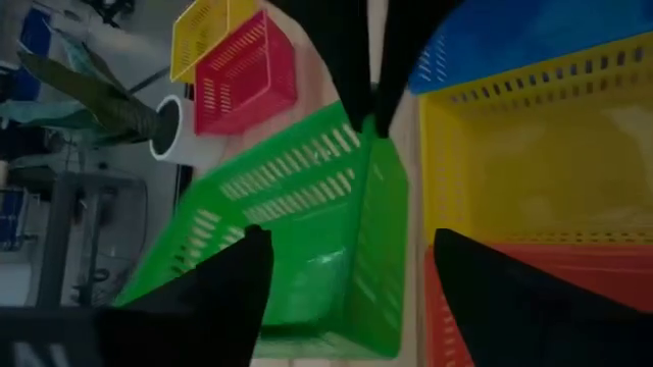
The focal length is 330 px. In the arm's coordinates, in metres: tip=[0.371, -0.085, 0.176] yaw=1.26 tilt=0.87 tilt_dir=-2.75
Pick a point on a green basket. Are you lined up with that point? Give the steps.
Green basket: pixel (316, 185)
Where the gripper would land if lowered vertically: (359, 244)
Offset right in the image ≈ -0.067 m
Offset up in the image ≈ 0.047 m
Image right, in the arm's axes = (cos(yaw), sin(yaw)) = (cos(1.26), sin(1.26)) = (0.306, 0.952)
Image up, in the arm's axes = (-sin(yaw), cos(yaw)) = (-0.952, 0.306)
Move = offset right × image right + offset up × image up = -0.067 × (0.306, 0.952) + 0.047 × (-0.952, 0.306) = (-0.065, -0.049) m
New position = tip + move = (0.371, -0.085) + (-0.065, -0.049) = (0.306, -0.134) m
Distance to move = √((-0.065)² + (-0.049)²) = 0.081 m
Lined up (within 0.02 m)? 0.081 ≥ 0.02, so no
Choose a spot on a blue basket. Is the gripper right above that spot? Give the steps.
Blue basket: pixel (500, 35)
Where the gripper would land if lowered vertically: (359, 244)
Offset right in the image ≈ 0.035 m
Offset up in the image ≈ 0.179 m
Image right, in the arm's axes = (cos(yaw), sin(yaw)) = (cos(1.26), sin(1.26)) = (0.306, 0.952)
Image up, in the arm's axes = (-sin(yaw), cos(yaw)) = (-0.952, 0.306)
Move = offset right × image right + offset up × image up = 0.035 × (0.306, 0.952) + 0.179 × (-0.952, 0.306) = (-0.160, 0.088) m
New position = tip + move = (0.371, -0.085) + (-0.160, 0.088) = (0.211, 0.003) m
Distance to move = √((-0.160)² + 0.088²) = 0.183 m
Lined up (within 0.02 m)? 0.183 ≥ 0.02, so no
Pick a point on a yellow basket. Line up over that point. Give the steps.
Yellow basket: pixel (538, 130)
Where the gripper would land if lowered vertically: (359, 244)
Offset right in the image ≈ 0.047 m
Offset up in the image ≈ 0.093 m
Image right, in the arm's axes = (cos(yaw), sin(yaw)) = (cos(1.26), sin(1.26)) = (0.306, 0.952)
Image up, in the arm's axes = (-sin(yaw), cos(yaw)) = (-0.952, 0.306)
Move = offset right × image right + offset up × image up = 0.047 × (0.306, 0.952) + 0.093 × (-0.952, 0.306) = (-0.074, 0.073) m
New position = tip + move = (0.371, -0.085) + (-0.074, 0.073) = (0.297, -0.012) m
Distance to move = √((-0.074)² + 0.073²) = 0.104 m
Already lined up (within 0.02 m)? 0.104 ≥ 0.02, so no
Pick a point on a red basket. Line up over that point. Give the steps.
Red basket: pixel (246, 87)
Where the gripper would land if lowered vertically: (359, 244)
Offset right in the image ≈ -0.292 m
Offset up in the image ≈ 0.260 m
Image right, in the arm's axes = (cos(yaw), sin(yaw)) = (cos(1.26), sin(1.26)) = (0.306, 0.952)
Image up, in the arm's axes = (-sin(yaw), cos(yaw)) = (-0.952, 0.306)
Move = offset right × image right + offset up × image up = -0.292 × (0.306, 0.952) + 0.260 × (-0.952, 0.306) = (-0.337, -0.198) m
New position = tip + move = (0.371, -0.085) + (-0.337, -0.198) = (0.034, -0.283) m
Distance to move = √((-0.337)² + (-0.198)²) = 0.391 m
Already lined up (within 0.02 m)? 0.391 ≥ 0.02, so no
